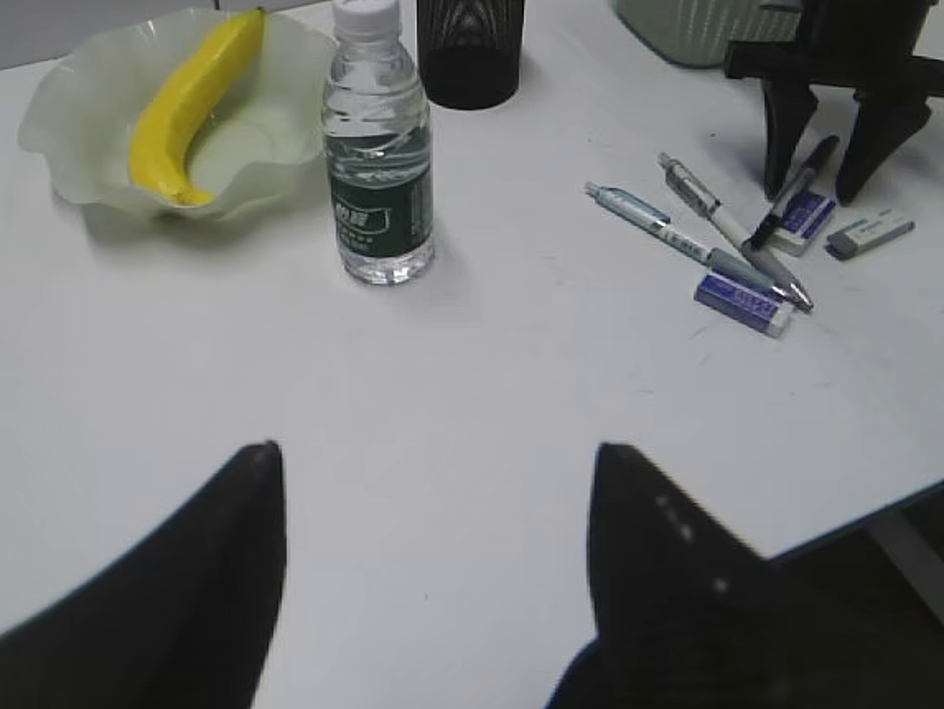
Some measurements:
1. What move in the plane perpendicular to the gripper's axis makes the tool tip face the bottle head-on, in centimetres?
left by 2.5, up by 1.5
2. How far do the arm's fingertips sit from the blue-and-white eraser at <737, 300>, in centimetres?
37.8
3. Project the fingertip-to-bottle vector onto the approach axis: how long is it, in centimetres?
30.3
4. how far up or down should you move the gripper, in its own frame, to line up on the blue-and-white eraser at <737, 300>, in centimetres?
down by 9.6
